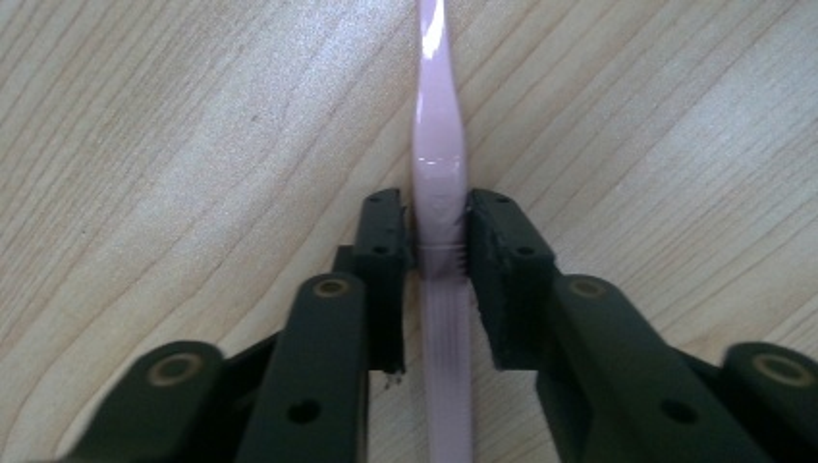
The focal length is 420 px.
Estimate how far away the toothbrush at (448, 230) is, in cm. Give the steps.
True size ≈ 1.0 cm
Endpoints: (420, 232), (464, 230)
Size in pixels = √((464 - 420)² + (232 - 230)²) = 44 px
Distance from the camera = focal length · true size / size in pixels = 420 · 1.0 / 44 = 9.5 cm
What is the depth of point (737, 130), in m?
0.11
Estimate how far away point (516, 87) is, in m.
0.10
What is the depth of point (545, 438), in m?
0.13
